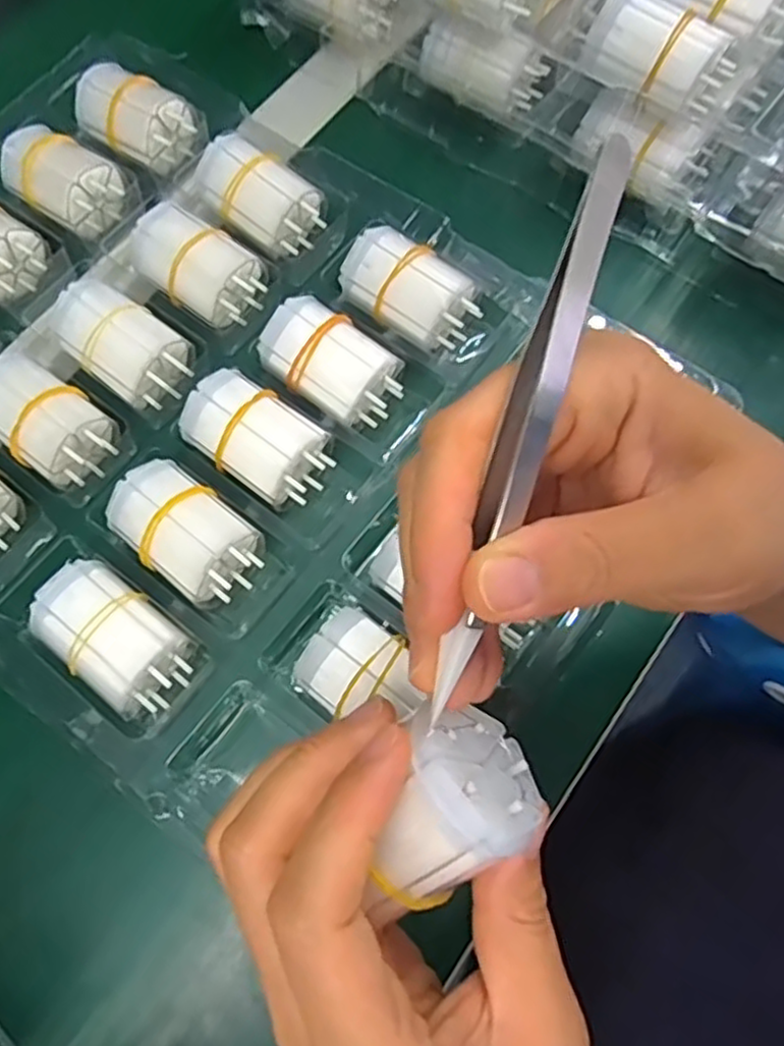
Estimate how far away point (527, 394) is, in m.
0.15
